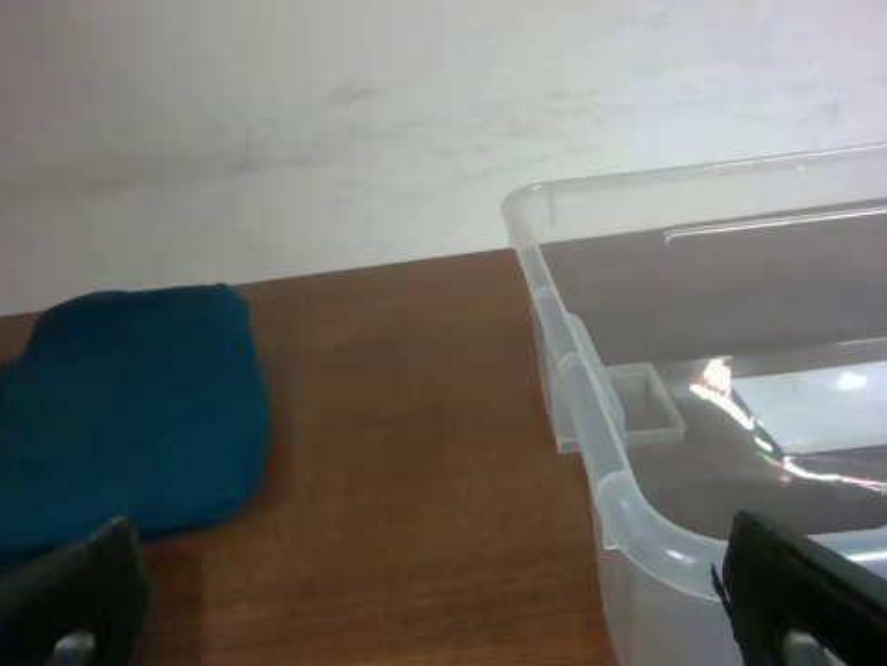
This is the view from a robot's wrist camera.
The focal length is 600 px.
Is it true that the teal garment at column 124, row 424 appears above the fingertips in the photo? yes
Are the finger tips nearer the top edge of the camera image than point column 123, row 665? yes
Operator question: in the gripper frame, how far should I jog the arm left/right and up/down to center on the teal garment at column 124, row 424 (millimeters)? left: 191 / down: 136
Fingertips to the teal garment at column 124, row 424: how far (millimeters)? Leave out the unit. 329
